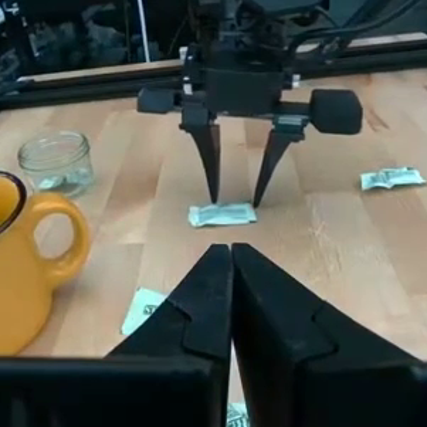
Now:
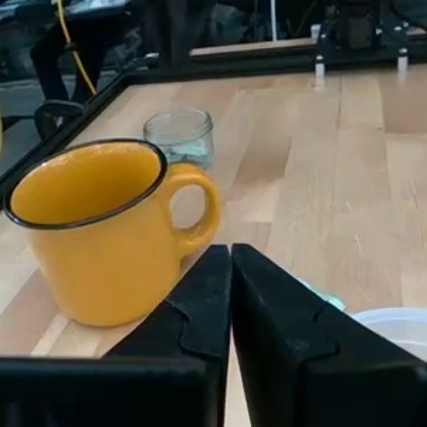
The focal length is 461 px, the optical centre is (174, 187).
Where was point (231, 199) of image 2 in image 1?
[105, 223]
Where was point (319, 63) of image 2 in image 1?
[187, 83]
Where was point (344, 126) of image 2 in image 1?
hidden
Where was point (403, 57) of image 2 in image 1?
hidden
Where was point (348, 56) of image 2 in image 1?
[212, 76]
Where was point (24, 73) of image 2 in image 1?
out of view
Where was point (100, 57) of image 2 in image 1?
out of view
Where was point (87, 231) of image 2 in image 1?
out of view
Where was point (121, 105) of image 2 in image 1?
out of view
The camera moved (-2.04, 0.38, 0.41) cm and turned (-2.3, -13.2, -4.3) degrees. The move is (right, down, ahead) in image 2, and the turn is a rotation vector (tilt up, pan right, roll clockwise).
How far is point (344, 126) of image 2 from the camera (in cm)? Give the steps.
Match in image 1: hidden, so can't triangulate
Depth ≈ 51.2 cm
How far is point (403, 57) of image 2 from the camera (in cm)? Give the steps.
Match in image 1: hidden, so can't triangulate
Depth ≈ 61.2 cm
